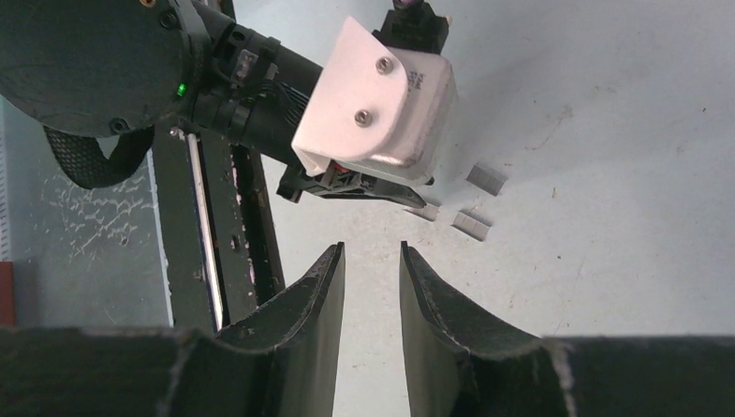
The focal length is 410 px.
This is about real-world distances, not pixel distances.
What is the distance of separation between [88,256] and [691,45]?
64.5 cm

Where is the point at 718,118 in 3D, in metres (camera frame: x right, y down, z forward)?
(0.212, -0.054, 0.237)

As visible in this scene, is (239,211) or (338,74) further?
(239,211)

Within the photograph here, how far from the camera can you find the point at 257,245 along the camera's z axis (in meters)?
0.404

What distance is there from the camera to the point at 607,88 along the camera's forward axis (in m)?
0.265

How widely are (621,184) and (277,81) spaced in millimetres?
223

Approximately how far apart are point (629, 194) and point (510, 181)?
0.075 metres

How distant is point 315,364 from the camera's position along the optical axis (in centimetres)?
7.7

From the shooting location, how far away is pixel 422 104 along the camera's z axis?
130 millimetres

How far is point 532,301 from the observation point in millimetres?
278

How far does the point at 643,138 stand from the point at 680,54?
0.182ft

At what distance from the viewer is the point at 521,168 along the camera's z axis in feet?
0.943

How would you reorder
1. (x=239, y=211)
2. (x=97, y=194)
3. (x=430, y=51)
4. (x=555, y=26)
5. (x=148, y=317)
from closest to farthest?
(x=430, y=51) < (x=555, y=26) < (x=239, y=211) < (x=148, y=317) < (x=97, y=194)

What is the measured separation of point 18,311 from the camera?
1.941 feet

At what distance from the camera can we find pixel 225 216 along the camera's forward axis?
418 millimetres

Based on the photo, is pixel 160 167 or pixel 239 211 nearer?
pixel 239 211

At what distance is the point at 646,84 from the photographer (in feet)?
0.837

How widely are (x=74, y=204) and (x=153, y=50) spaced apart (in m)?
0.539

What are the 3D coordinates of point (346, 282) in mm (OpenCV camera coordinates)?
(-18, 63, 348)

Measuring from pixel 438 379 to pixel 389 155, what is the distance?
0.267 feet

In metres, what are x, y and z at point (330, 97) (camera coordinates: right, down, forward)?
(-0.012, -0.038, 0.137)

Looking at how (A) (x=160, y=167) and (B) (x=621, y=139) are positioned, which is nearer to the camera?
(B) (x=621, y=139)

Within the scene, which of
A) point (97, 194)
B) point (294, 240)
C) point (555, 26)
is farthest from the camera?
point (97, 194)
